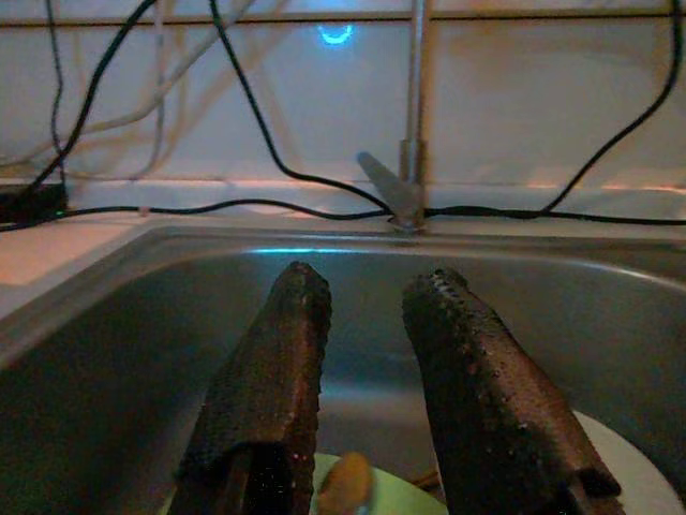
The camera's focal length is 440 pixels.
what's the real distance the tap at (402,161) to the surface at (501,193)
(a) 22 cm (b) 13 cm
b
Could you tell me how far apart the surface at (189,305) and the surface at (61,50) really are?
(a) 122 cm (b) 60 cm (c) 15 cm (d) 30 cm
d
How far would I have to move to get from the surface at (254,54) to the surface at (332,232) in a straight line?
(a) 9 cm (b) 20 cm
b
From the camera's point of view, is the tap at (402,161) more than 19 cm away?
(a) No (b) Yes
b
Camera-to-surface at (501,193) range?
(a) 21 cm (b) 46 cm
b
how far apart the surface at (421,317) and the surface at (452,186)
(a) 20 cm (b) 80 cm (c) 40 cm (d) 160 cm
c
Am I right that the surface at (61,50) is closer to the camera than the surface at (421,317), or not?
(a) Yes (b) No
b
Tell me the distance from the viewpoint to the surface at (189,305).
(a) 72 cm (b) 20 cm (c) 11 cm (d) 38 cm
d
